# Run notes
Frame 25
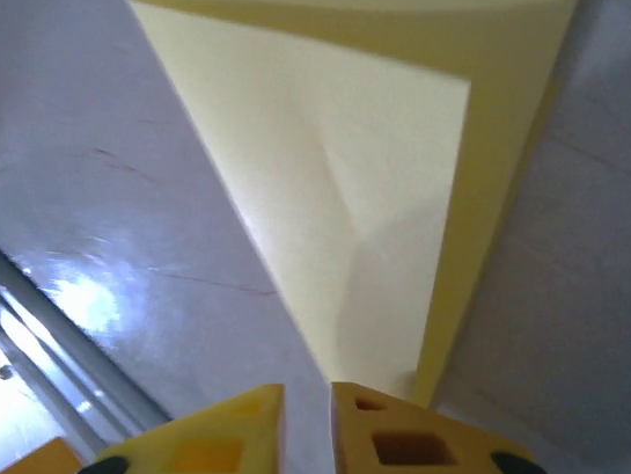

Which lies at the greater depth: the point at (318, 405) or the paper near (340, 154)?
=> the point at (318, 405)
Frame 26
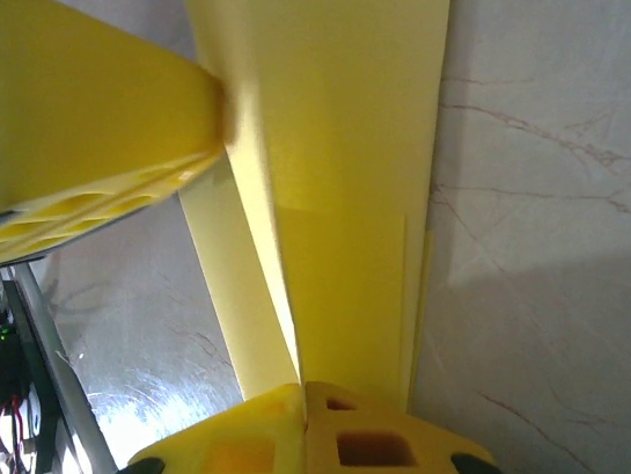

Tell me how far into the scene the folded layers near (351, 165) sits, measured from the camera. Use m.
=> 0.091m
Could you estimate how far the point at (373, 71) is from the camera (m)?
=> 0.088m
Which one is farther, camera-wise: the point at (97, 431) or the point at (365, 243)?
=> the point at (97, 431)
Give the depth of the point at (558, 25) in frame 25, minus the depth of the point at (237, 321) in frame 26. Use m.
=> -0.062m
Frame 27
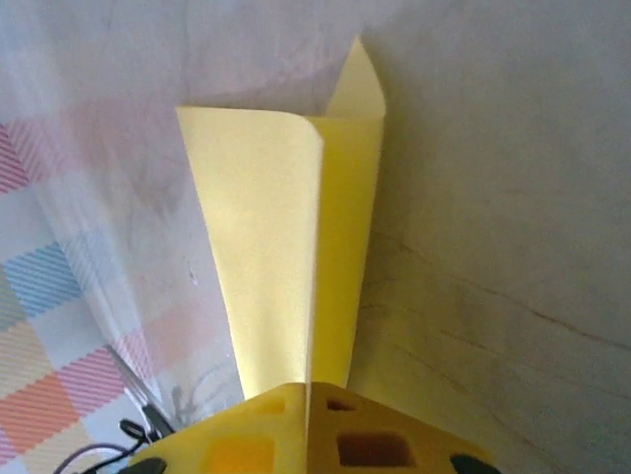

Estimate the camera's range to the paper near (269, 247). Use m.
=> 0.106m
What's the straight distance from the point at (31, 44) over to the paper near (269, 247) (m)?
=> 0.222m
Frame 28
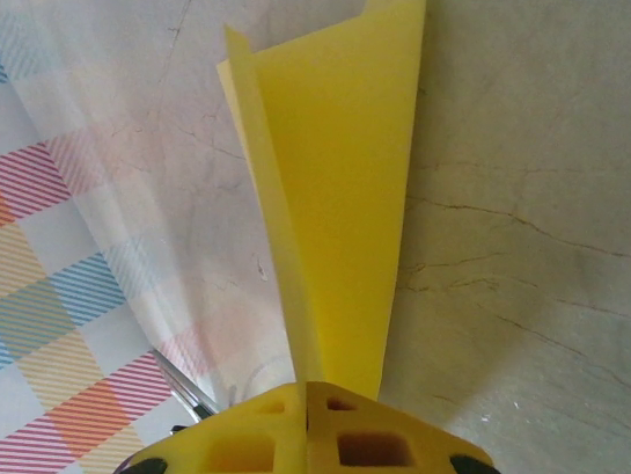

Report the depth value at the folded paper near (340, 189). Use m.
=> 0.095m
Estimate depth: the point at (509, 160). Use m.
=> 0.076m
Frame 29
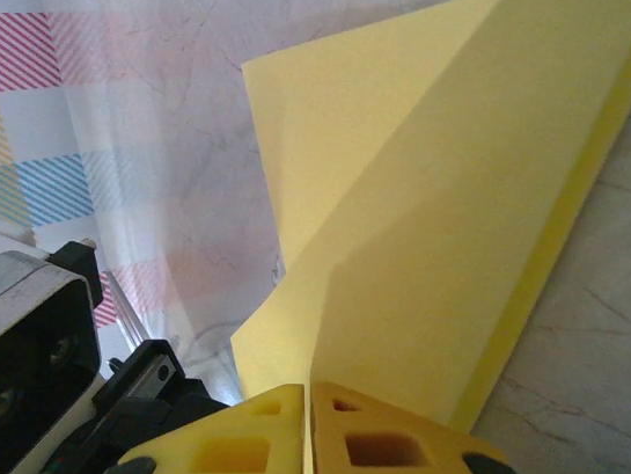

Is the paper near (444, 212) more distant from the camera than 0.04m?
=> yep
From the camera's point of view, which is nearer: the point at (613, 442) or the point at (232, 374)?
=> the point at (613, 442)
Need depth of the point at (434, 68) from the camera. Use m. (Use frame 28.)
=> 0.079m
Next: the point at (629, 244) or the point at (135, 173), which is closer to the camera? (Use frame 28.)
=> the point at (629, 244)
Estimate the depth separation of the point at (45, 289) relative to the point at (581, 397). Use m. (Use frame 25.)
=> 0.134m
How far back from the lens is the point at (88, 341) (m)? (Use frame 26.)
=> 0.234m
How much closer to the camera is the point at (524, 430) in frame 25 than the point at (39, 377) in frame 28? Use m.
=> 0.540m
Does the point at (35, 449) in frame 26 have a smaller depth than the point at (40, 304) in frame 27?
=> yep
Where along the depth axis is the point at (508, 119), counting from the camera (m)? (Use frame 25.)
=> 0.070m
